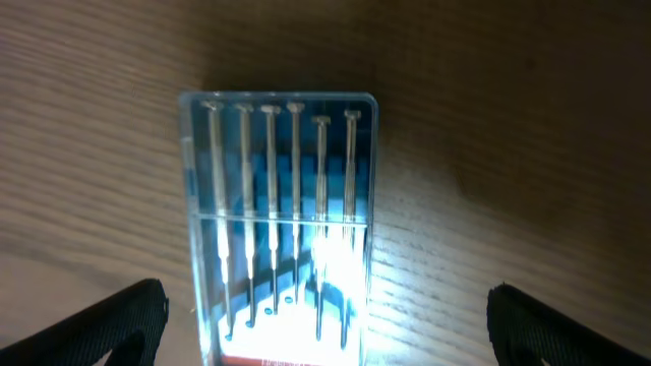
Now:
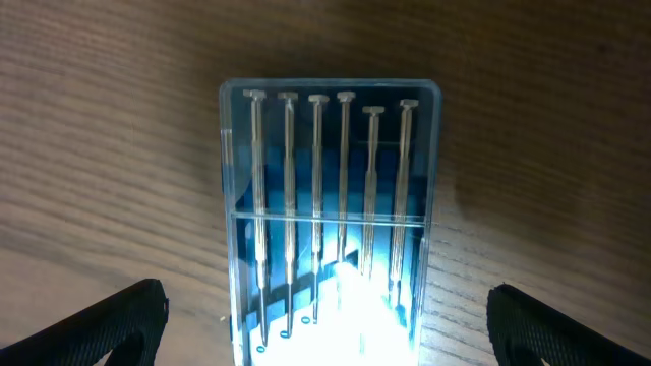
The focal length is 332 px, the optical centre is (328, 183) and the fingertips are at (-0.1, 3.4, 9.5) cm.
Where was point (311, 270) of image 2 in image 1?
[270, 266]
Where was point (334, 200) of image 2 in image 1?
[288, 202]
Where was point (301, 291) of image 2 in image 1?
[262, 284]
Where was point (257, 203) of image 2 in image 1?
[219, 205]
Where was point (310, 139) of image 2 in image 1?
[265, 146]
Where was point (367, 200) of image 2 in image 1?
[319, 201]
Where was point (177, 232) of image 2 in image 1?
[149, 231]
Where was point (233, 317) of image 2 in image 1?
[199, 309]
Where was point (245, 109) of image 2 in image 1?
[204, 118]
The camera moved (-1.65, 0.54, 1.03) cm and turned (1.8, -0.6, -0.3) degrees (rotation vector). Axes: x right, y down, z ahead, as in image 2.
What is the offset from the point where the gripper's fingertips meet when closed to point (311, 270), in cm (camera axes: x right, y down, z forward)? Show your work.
In image 1: (270, 266)
Lens distortion: small
Without the rotation = (270, 266) rotated by (-1.8, 0.6, 0.3) degrees = (273, 277)
Disparity in x = 273 − 311 = -38 px
Pixels from centre = 273 − 328 = -55 px
Depth = (focal length × move right − pixels from centre × move ahead) ÷ disparity = (332 × (-1.65) − (-55) × 1.03) ÷ (-38) = (-547.8 − (-56.65)) ÷ (-38) = -491.15 ÷ (-38) = 12.9 cm
Right of the camera = (x − centre x) × depth ÷ focal length = (311 − 328) × 12.9 ÷ 332 = -0.7 cm
Down from the camera = (y − centre y) × depth ÷ focal length = (270 − 183) × 12.9 ÷ 332 = 3.4 cm
From the fingertips = (right, down, depth) − fingertips = (-0.7, 3.4, 12.9) − (-0.1, 3.4, 9.5) = (-0.6, 0.0, 3.4) cm
If I closed now, would that point be between the fingertips? no
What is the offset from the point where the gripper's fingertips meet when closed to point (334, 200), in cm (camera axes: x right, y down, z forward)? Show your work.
In image 1: (288, 202)
Lens distortion: small
Without the rotation = (288, 202) rotated by (-1.8, 0.6, 0.3) degrees = (291, 212)
Disparity in x = 291 − 334 = -43 px
Pixels from centre = 291 − 328 = -37 px
Depth = (focal length × move right − pixels from centre × move ahead) ÷ disparity = (332 × (-1.65) − (-37) × 1.03) ÷ (-43) = (-547.8 − (-38.11)) ÷ (-43) = -509.69 ÷ (-43) = 11.9 cm
Right of the camera = (x − centre x) × depth ÷ focal length = (334 − 328) × 11.9 ÷ 332 = 0.2 cm
Down from the camera = (y − centre y) × depth ÷ focal length = (200 − 183) × 11.9 ÷ 332 = 0.6 cm
From the fingertips = (right, down, depth) − fingertips = (0.2, 0.6, 11.9) − (-0.1, 3.4, 9.5) = (0.3, -2.8, 2.4) cm
If I closed now, would that point be between the fingertips? no
